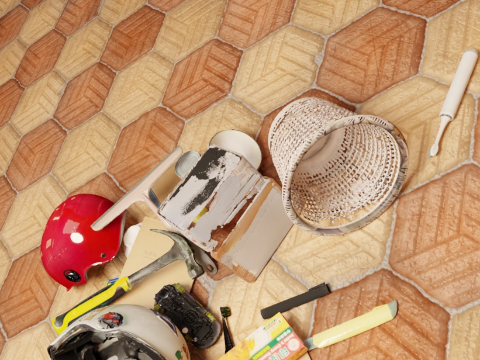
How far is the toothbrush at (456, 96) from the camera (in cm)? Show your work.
Edge pixels: (472, 49), (430, 157)
Actual size across the line of sight ≈ 20.6 cm
Apparent size = √((472 - 430)² + (157 - 49)²) = 116 px
Focal length ≈ 540 px
Depth = focal length × actual size / apparent size = 540 × 20.6 / 116 = 95.9 cm
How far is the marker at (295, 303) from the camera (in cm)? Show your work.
Edge pixels: (261, 316), (329, 287)
Actual size across the line of sight ≈ 13.0 cm
Apparent size = √((329 - 261)² + (316 - 287)²) = 74 px
Depth = focal length × actual size / apparent size = 540 × 13.0 / 74 = 94.9 cm
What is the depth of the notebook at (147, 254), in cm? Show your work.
Edge pixels: (150, 217), (150, 308)
Actual size across the line of sight ≈ 18.6 cm
Apparent size = 308 - 217 = 91 px
Depth = focal length × actual size / apparent size = 540 × 18.6 / 91 = 110.4 cm
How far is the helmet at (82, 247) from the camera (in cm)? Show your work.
Edge pixels: (43, 267), (113, 202)
Actual size across the line of sight ≈ 21.2 cm
Apparent size = √((113 - 43)² + (267 - 202)²) = 96 px
Depth = focal length × actual size / apparent size = 540 × 21.2 / 96 = 119.2 cm
